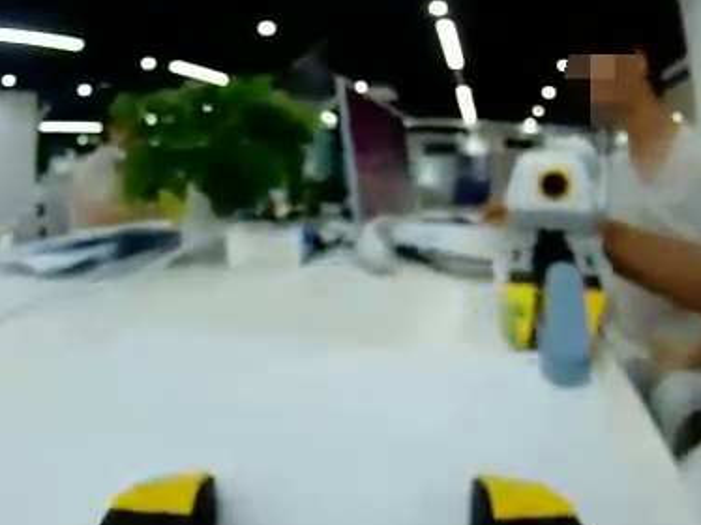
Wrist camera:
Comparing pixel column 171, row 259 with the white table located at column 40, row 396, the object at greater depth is pixel column 171, row 259.
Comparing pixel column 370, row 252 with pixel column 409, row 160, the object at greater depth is pixel column 409, row 160.
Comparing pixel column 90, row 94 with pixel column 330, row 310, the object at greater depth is pixel column 90, row 94.
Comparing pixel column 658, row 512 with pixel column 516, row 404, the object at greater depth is pixel column 516, row 404.
